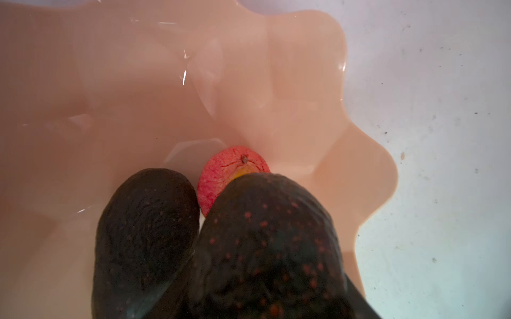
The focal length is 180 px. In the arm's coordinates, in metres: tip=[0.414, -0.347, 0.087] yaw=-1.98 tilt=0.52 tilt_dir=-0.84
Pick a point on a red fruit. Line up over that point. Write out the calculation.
Red fruit: pixel (218, 177)
Going straight down, the gripper lands at: (236, 215)
Error right in the picture ~ -0.018 m
Error up in the picture ~ 0.039 m
Picture right, in the arm's axes = (cos(yaw), sin(yaw)) = (cos(-1.98), sin(-1.98)) = (-0.398, -0.917)
Picture up, in the arm's axes = (-sin(yaw), cos(yaw)) = (0.917, -0.398)
Move = error right * picture right + error up * picture up = -0.018 * (-0.398, -0.917) + 0.039 * (0.917, -0.398) = (0.043, 0.001) m
New position = tip + move = (0.414, -0.347) + (0.043, 0.001) = (0.457, -0.346) m
Length of the move = sqrt(0.043**2 + 0.001**2) = 0.043 m
Lined up before the move (within 0.02 m)? 0.043 >= 0.02, so no
